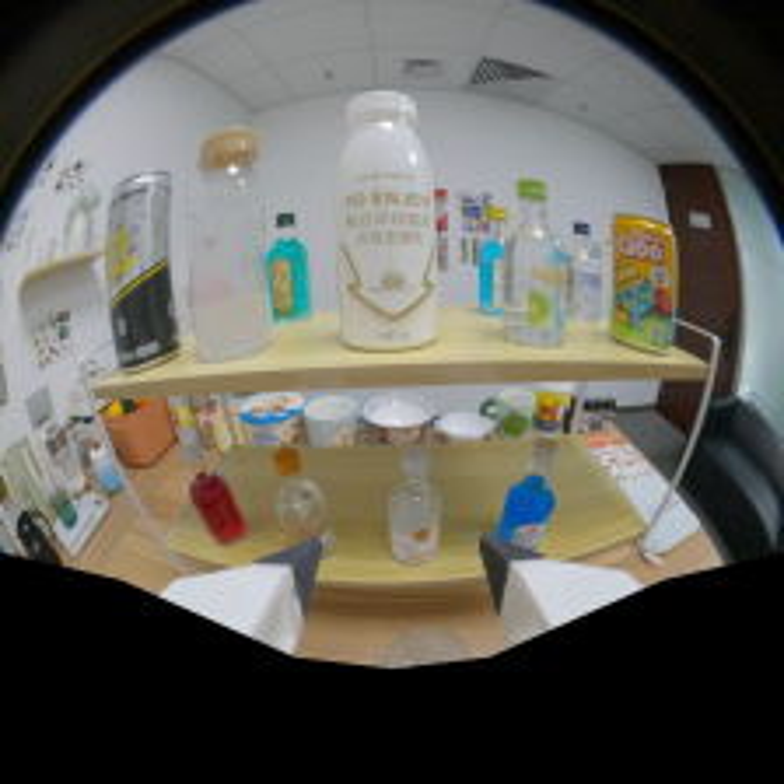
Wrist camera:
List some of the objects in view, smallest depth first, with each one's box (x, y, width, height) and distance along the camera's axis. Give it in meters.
white yogurt bottle: [336, 91, 102, 259]; 0.112 m
clear bottle: [504, 178, 63, 168]; 0.133 m
clear bottle: [189, 126, 84, 234]; 0.144 m
clear bottle: [388, 444, 53, 120]; 0.193 m
clear bottle: [497, 438, 59, 112]; 0.194 m
clear bottle: [273, 448, 63, 108]; 0.198 m
red liquid bottle: [189, 472, 56, 70]; 0.206 m
clear bottle: [570, 224, 32, 98]; 0.221 m
clear bottle: [480, 206, 28, 109]; 0.228 m
blue liquid bottle: [266, 214, 46, 108]; 0.231 m
orange box: [102, 399, 73, 70]; 0.530 m
white cup: [304, 396, 56, 52]; 0.587 m
white bowl: [360, 392, 74, 52]; 0.647 m
white bowl: [434, 413, 60, 28]; 0.666 m

